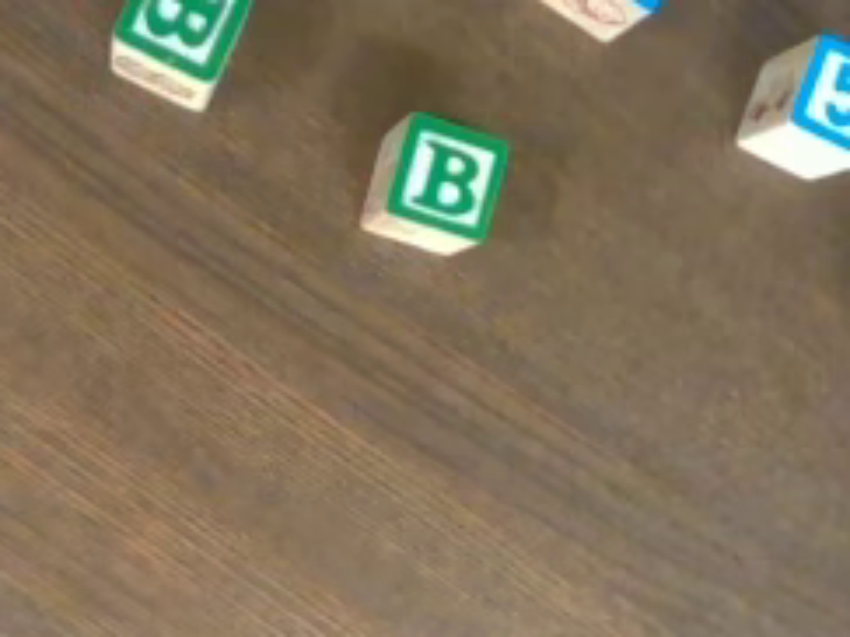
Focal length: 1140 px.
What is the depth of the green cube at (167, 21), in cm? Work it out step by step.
Physical size ≈ 3.0 cm
Endpoints: (130, 4), (231, 52)
Size in pixels = √((231 − 130)² + (52 − 4)²) = 112 px
Depth = focal length × physical size ÷ size in pixels = 1140 × 3.0 ÷ 112 = 30.5 cm
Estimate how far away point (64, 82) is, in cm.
33.1
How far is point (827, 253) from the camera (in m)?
0.370
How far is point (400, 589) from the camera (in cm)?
34.8
